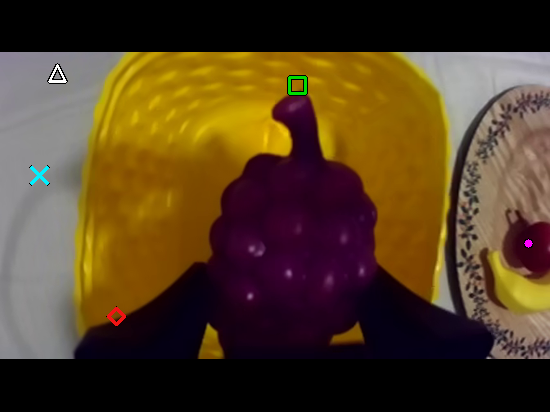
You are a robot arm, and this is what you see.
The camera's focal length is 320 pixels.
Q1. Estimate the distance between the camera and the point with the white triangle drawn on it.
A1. 26.1 centimetres

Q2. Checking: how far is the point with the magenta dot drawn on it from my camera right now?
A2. 23.0 centimetres

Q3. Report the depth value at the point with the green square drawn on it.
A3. 22.2 centimetres

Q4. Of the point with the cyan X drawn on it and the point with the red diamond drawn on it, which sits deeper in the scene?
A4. The point with the cyan X drawn on it

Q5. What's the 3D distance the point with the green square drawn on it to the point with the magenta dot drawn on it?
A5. 25.9 centimetres

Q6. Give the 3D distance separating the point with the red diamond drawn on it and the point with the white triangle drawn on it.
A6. 26.9 centimetres

